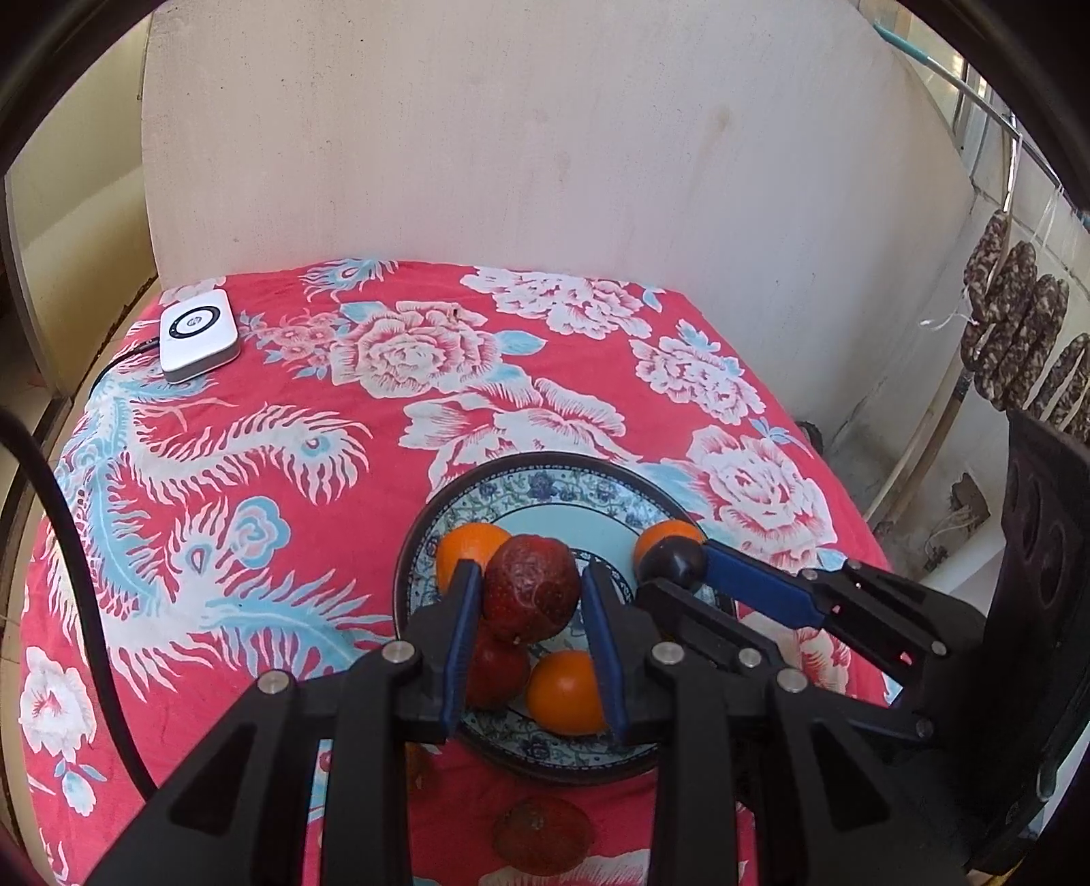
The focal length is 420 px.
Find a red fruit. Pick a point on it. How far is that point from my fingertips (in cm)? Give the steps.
Where the fingertips would meet: at (524, 574), depth ~ 13.1 cm
Red fruit: at (531, 579), depth ~ 11.4 cm
Forward = object depth - fingertip depth = 11.4 - 13.1 = -1.7 cm
Right of the fingertips ~ 0.2 cm
Down from the fingertips ~ -0.3 cm
Straight-line distance = sqrt(forward**2 + right**2 + down**2) = sqrt((-1.7)**2 + 0.2**2 + (-0.3)**2) = 1.7 cm
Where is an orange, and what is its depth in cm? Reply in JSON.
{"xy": [562, 690], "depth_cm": 12.0}
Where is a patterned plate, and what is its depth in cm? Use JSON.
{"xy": [596, 506], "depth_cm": 20.4}
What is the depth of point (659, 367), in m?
0.318
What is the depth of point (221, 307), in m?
0.228
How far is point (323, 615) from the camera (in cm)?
14.4
